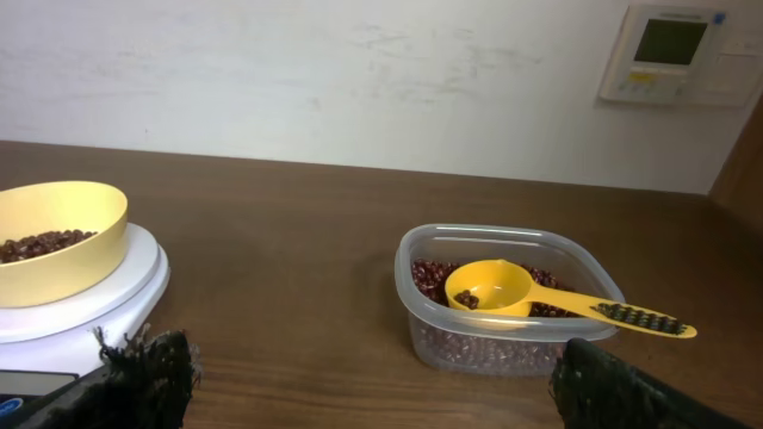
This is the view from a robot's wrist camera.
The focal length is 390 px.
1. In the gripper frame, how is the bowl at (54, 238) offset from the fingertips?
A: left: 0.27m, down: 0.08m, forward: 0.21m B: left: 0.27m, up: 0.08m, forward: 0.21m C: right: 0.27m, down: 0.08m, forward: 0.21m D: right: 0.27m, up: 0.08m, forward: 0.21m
A
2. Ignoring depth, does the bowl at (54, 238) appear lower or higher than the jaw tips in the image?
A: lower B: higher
B
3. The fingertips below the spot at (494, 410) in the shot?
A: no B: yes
A
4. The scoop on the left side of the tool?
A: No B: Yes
A
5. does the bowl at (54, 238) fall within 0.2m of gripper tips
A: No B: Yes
A
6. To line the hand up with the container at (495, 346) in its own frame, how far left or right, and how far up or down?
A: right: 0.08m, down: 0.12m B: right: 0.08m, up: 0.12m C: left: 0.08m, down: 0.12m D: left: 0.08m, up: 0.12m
A
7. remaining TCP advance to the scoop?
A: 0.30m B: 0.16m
B
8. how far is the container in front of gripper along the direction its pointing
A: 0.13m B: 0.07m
A
